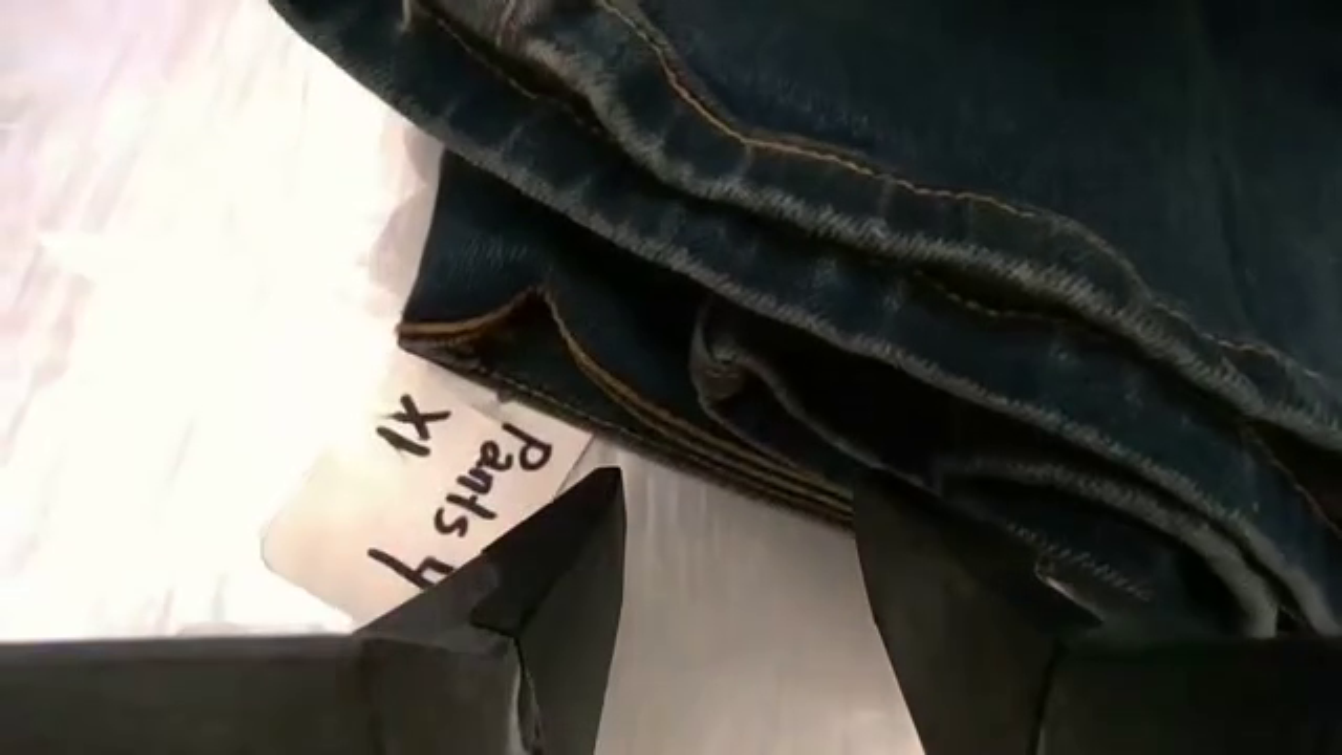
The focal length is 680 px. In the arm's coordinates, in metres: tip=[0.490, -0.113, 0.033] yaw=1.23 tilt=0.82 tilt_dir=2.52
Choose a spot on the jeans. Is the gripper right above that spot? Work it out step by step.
Jeans: at (911, 242)
Where the gripper would land: (699, 530)
Offset right in the image ≈ 0.007 m
Offset up in the image ≈ 0.020 m
Image right, in the arm's axes = (cos(yaw), sin(yaw)) = (cos(1.23), sin(1.23)) = (0.334, 0.942)
Image up, in the arm's axes = (-sin(yaw), cos(yaw)) = (-0.942, 0.334)
Move = offset right × image right + offset up × image up = 0.007 × (0.334, 0.942) + 0.020 × (-0.942, 0.334) = (-0.017, 0.013) m
Goal = tip + move = (0.490, -0.113) + (-0.017, 0.013) = (0.473, -0.100) m
Length of the move = √((-0.017)² + 0.013²) = 0.021 m
Lined up (within 0.02 m)? 0.021 ≥ 0.02, so no
